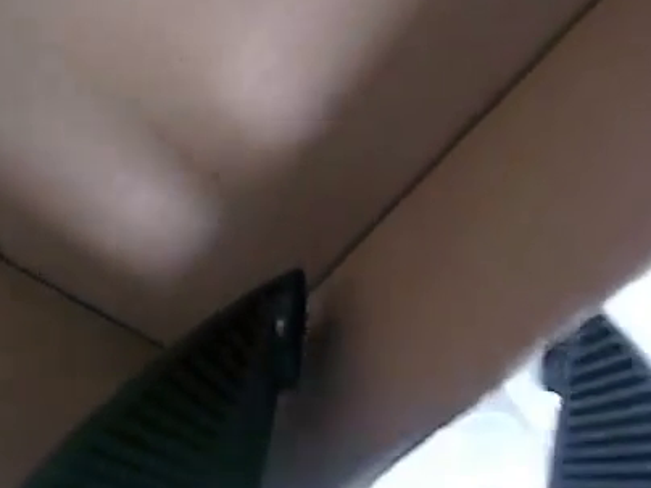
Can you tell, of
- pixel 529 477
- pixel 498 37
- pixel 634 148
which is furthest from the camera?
pixel 529 477

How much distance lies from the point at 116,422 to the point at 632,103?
7.8 centimetres

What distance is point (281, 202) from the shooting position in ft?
0.459

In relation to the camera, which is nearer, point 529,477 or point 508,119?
point 508,119

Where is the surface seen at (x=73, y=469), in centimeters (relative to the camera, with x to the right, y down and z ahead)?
(-3.0, 2.7, 8.9)

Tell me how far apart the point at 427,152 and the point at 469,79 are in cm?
1.5

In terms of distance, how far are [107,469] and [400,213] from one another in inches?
2.65

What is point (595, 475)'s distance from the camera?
0.087 meters

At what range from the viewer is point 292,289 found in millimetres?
126

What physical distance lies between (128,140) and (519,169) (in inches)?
2.85

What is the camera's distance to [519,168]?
106 mm

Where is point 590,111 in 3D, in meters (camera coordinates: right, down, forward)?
(0.037, -0.018, 0.098)

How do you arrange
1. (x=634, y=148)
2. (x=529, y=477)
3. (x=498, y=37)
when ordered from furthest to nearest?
(x=529, y=477) → (x=498, y=37) → (x=634, y=148)

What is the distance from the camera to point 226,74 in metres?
0.128

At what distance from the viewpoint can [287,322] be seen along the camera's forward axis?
0.398 feet

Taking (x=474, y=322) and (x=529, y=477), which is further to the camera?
(x=529, y=477)

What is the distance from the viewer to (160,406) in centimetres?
9.9

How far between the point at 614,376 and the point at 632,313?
48mm

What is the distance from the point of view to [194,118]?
5.22 inches

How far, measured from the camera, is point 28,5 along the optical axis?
0.125 metres

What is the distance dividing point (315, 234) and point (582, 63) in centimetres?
6.0

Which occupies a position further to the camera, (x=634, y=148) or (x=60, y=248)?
(x=60, y=248)

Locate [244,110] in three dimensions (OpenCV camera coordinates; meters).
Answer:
(-0.015, -0.024, 0.131)
